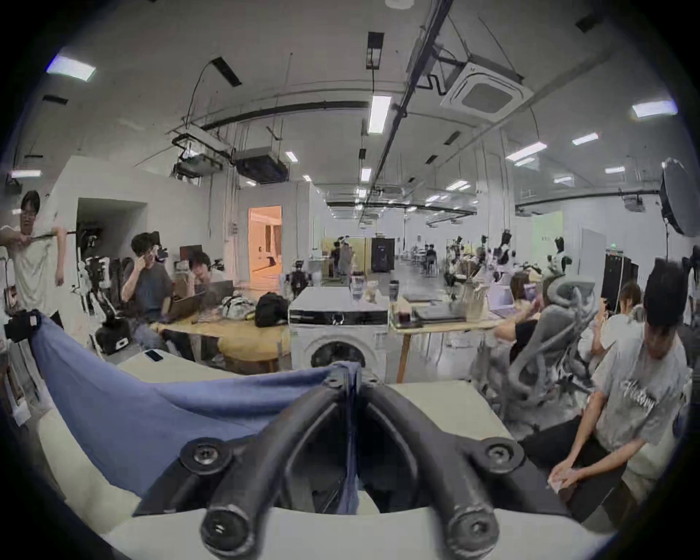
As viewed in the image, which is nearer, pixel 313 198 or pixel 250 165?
pixel 250 165

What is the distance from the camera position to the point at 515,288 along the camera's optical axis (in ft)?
5.226

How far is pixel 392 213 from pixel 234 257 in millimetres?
5966

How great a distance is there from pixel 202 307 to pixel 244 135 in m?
6.068

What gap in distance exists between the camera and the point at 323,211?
7.461 metres

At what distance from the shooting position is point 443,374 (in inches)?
73.05

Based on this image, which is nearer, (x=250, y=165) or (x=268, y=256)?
(x=250, y=165)

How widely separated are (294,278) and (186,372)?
1.719m

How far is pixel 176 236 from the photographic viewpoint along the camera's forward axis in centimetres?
395.6

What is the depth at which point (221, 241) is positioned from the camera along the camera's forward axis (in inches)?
203.78

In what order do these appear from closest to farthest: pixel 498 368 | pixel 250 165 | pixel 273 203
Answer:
1. pixel 498 368
2. pixel 250 165
3. pixel 273 203

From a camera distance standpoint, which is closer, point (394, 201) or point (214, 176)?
point (214, 176)

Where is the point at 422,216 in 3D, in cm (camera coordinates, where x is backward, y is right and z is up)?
(-783.8, 292.6, 260.9)

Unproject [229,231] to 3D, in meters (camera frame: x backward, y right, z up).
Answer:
(-5.374, -3.553, 1.449)

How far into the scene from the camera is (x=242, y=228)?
5.655 m

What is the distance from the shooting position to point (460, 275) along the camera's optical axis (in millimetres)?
5699

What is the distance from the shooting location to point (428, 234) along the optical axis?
7981mm

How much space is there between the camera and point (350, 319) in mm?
1161

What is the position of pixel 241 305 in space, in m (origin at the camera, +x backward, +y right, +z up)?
(-1.214, -0.701, -0.161)

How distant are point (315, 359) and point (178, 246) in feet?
16.970

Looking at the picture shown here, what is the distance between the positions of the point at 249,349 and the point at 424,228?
7984 millimetres

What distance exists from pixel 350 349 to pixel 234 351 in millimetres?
923

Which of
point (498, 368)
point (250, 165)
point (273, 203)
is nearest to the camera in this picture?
point (498, 368)
